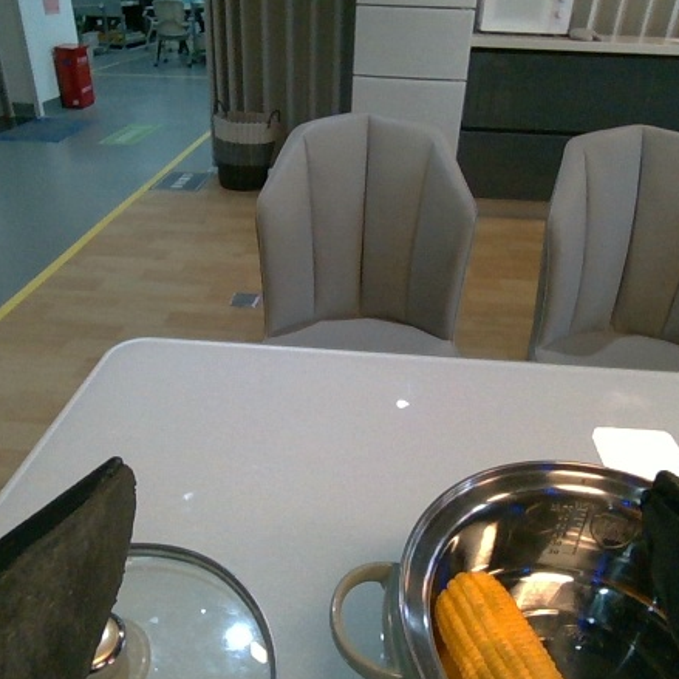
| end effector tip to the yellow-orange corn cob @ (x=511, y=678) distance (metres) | 0.268 |
